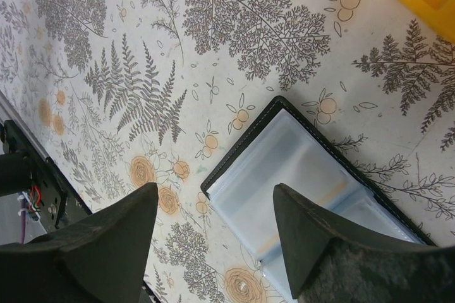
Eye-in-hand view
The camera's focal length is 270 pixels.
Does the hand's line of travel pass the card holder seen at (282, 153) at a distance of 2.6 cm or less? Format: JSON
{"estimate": false}
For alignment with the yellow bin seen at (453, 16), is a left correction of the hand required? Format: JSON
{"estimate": false}
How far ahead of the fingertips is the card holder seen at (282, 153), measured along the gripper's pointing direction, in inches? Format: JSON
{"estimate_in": 1.5}
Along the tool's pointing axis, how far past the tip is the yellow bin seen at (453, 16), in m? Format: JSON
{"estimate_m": 0.027}
